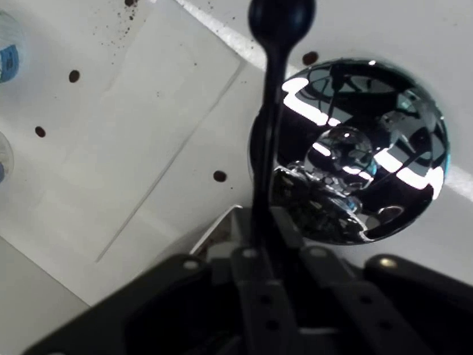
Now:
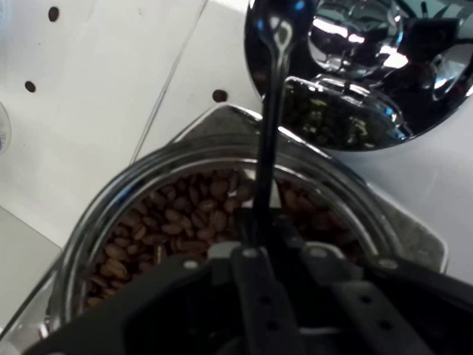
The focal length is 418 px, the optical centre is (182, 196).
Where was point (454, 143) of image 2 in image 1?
[399, 245]
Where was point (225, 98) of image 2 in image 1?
[224, 178]
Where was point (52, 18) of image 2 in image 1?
[71, 79]
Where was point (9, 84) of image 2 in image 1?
[19, 125]
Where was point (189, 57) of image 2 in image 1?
[197, 139]
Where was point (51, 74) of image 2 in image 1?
[63, 125]
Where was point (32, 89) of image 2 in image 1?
[42, 134]
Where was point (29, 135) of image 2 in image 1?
[33, 173]
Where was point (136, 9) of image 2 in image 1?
[155, 91]
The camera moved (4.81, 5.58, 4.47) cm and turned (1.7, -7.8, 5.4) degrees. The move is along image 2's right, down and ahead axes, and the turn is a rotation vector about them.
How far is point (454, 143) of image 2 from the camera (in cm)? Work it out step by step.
In image 1: (399, 245)
Lens distortion: small
Without the rotation = (399, 245) rotated by (-1.7, 7.8, -5.4) degrees = (483, 237)
Disparity in y = 237 - 143 = 94 px
Pixels from centre = 237 - 196 = 41 px
Depth = (focal length · move down - pixels from centre · move ahead) / disparity = (418 · 5.58 - 41 · 4.47) / 94 = (2332.44 - 183.27) / 94 = 2149.17 / 94 = 22.9 cm
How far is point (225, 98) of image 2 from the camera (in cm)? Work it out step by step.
In image 1: (224, 178)
Lens distortion: small
Without the rotation = (224, 178) rotated by (-1.7, 7.8, -5.4) degrees = (281, 183)
Disparity in y = 183 - 98 = 85 px
Pixels from centre = 183 - 196 = -13 px
Depth = (focal length · move down - pixels from centre · move ahead) / disparity = (418 · 5.58 - (-13) · 4.47) / 85 = (2332.44 - (-58.11)) / 85 = 2390.55 / 85 = 28.1 cm
